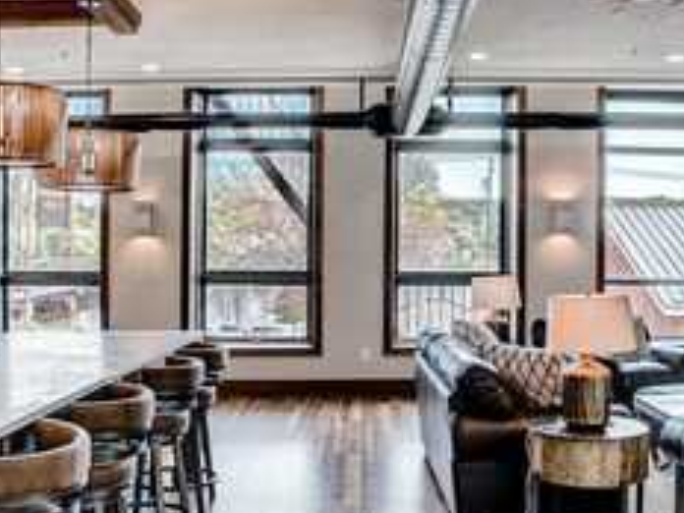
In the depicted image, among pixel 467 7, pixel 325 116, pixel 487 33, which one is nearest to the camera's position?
pixel 467 7

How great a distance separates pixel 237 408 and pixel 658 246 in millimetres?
4562

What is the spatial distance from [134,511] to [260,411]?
3572mm

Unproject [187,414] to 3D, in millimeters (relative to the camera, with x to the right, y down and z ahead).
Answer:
(-710, 726, 4046)

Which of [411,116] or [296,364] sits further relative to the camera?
[296,364]

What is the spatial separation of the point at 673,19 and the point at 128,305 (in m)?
5.69

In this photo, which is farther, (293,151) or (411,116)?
(293,151)

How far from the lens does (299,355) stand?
28.5 feet

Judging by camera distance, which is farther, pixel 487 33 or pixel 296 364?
pixel 296 364

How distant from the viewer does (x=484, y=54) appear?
672cm

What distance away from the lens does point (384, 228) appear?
342 inches

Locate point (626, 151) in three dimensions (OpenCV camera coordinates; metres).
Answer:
(2.90, -1.07, 8.81)

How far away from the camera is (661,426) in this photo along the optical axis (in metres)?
4.42

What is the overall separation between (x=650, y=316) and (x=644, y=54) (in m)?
3.19

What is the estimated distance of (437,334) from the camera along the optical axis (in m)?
5.86

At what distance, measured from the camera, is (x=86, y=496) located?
279cm

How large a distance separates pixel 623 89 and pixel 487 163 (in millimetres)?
1574

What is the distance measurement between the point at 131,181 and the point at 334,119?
2.94 meters

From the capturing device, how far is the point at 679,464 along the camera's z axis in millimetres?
4071

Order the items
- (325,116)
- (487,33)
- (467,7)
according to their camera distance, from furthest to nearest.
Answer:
(325,116) → (487,33) → (467,7)

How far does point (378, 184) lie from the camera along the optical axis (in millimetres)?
8673

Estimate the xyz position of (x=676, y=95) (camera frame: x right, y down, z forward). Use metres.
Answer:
(3.45, -1.66, 8.91)

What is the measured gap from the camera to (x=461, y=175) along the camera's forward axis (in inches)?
347
